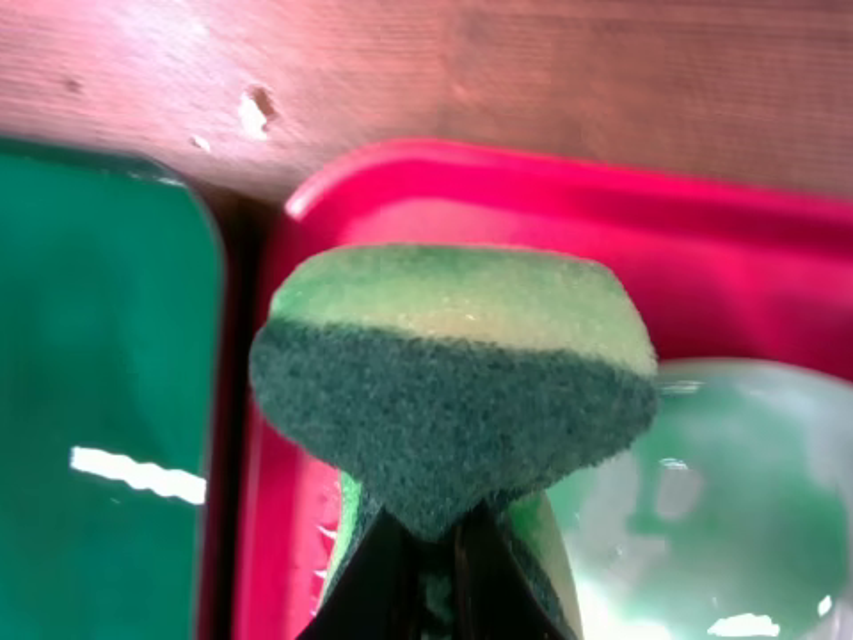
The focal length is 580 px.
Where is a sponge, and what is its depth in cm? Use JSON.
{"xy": [450, 367], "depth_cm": 7.4}
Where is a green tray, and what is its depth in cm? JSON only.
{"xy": [48, 260], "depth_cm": 18.8}
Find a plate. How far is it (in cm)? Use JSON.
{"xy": [789, 518], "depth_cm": 17.9}
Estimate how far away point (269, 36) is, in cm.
16.9
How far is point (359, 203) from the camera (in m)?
0.17
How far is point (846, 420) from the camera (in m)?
0.17
